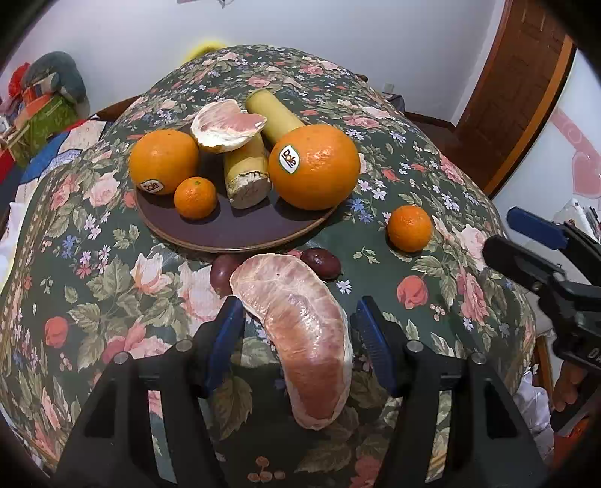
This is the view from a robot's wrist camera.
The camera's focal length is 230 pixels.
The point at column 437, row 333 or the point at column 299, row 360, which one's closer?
The point at column 299, row 360.

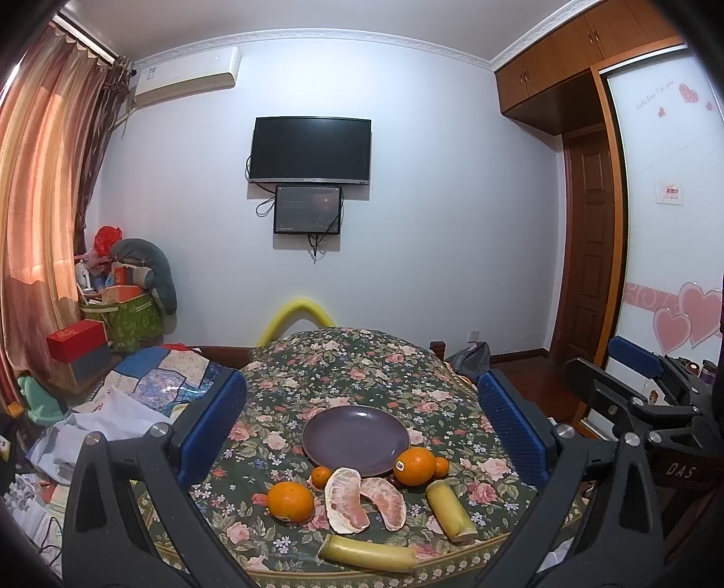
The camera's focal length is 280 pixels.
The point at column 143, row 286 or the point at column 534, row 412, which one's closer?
The point at column 534, row 412.

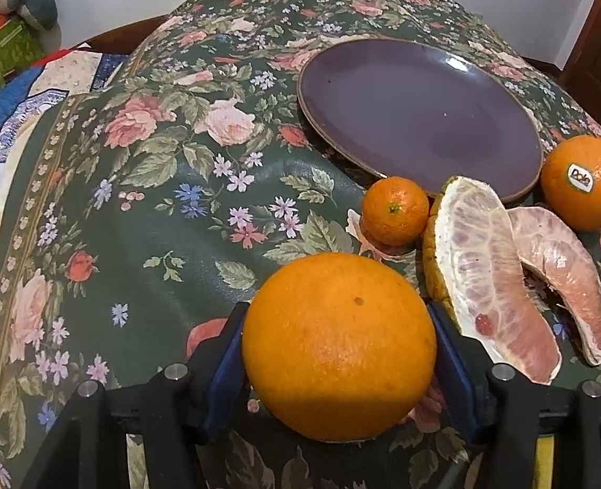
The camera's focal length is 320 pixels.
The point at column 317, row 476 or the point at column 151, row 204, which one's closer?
The point at column 317, row 476.

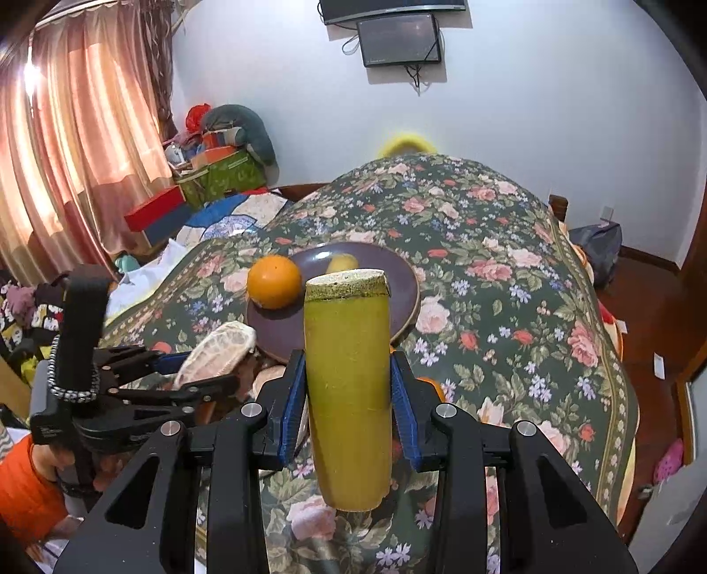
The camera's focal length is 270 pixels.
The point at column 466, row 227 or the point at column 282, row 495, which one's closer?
The point at column 282, row 495.

